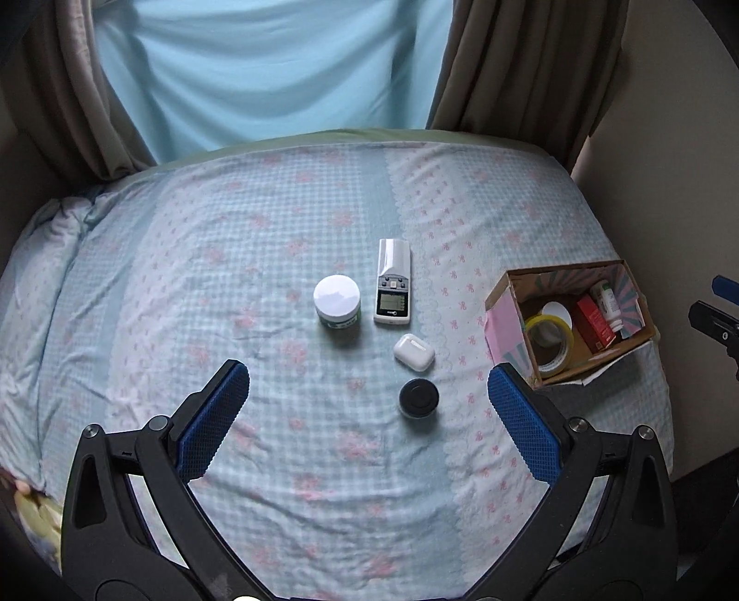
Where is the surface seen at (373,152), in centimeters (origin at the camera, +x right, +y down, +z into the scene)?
(1.2, -32.6, 65.8)

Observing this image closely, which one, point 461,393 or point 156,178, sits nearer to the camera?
point 461,393

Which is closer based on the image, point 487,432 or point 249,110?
point 487,432

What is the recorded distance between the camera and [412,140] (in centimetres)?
69.6

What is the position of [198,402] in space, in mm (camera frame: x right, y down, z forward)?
(-57, 39, 76)

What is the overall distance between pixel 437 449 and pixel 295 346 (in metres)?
0.26

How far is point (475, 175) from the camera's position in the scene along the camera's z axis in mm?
636

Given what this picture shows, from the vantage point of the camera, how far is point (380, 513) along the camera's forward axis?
0.941ft

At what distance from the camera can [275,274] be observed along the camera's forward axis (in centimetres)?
48.1

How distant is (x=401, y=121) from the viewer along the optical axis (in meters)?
0.93

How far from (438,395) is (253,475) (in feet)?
0.93

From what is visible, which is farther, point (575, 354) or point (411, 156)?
point (411, 156)

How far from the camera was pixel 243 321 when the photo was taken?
0.43m

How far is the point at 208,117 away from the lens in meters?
0.79

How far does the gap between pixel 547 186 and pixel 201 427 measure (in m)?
0.84

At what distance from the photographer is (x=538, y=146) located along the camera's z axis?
769mm

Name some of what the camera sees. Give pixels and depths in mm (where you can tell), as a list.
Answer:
- cardboard box [508, 319]: 369 mm
- white earbud case [414, 352]: 403 mm
- white-lidded jar [337, 302]: 404 mm
- rumpled quilt [51, 241]
- small black-lidded jar [418, 398]: 345 mm
- blue checked sheet [231, 278]: 474 mm

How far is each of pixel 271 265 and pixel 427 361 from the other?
312mm
